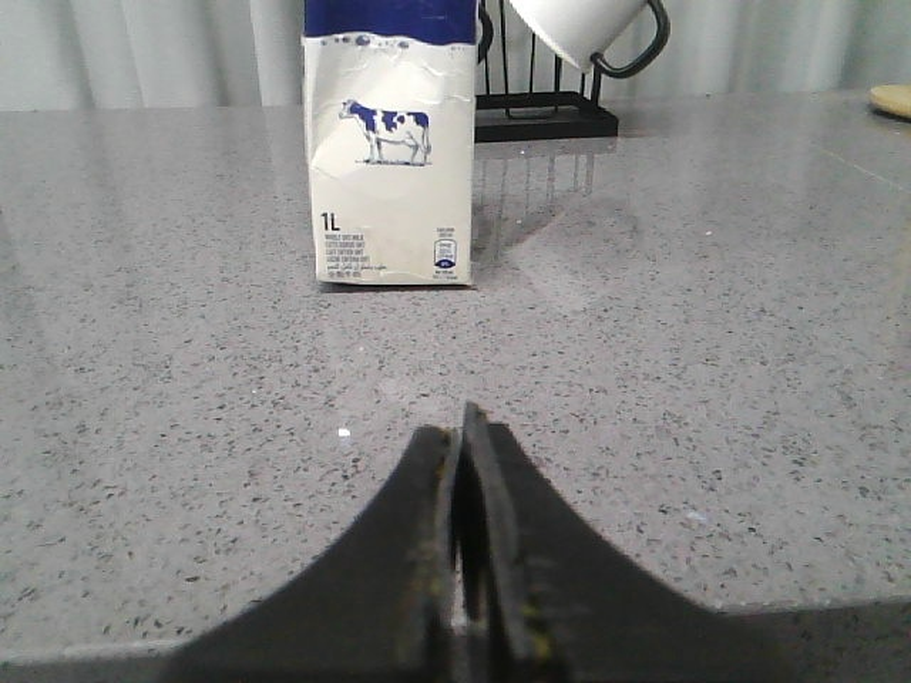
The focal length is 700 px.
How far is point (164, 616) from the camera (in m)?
0.171
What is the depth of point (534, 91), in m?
0.717
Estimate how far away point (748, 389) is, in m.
0.256
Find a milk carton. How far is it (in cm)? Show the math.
Pixel: (387, 63)
Opposite edges: (306, 142), (471, 142)
Span in the image = 471 − 306 = 165 px
Physical span ≈ 7.1 cm
Depth = focal length × physical span ÷ span in the image = 700 × 7.1 ÷ 165 = 30.1 cm
